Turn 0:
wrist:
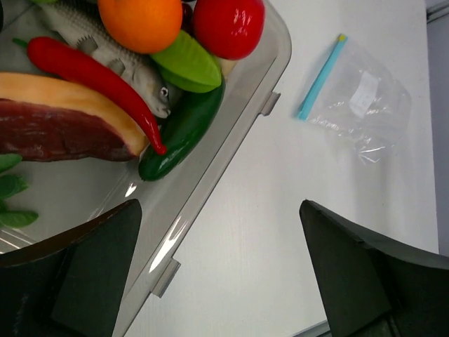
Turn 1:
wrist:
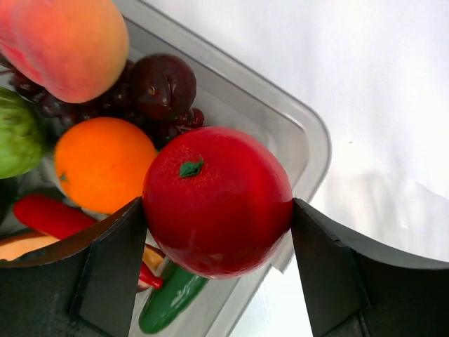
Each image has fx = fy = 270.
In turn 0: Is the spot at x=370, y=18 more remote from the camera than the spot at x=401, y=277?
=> yes
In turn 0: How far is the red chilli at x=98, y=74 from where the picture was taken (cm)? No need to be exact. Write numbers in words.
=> twenty-six centimetres
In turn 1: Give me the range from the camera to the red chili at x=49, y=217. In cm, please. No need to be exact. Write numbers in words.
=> twenty-five centimetres
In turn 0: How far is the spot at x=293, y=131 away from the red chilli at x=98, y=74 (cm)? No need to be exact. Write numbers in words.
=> thirty-one centimetres
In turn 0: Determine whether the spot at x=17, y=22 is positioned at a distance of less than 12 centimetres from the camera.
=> no
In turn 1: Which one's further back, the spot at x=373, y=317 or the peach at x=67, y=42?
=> the peach at x=67, y=42
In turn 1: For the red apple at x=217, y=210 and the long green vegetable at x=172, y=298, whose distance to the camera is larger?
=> the long green vegetable
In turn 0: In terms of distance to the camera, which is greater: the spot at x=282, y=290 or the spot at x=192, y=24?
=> the spot at x=282, y=290
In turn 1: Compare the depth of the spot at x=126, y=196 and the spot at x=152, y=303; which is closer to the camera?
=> the spot at x=126, y=196
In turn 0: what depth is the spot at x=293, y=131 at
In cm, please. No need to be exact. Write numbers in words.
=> forty-five centimetres
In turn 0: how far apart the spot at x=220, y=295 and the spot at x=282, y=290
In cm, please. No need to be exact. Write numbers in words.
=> eleven centimetres
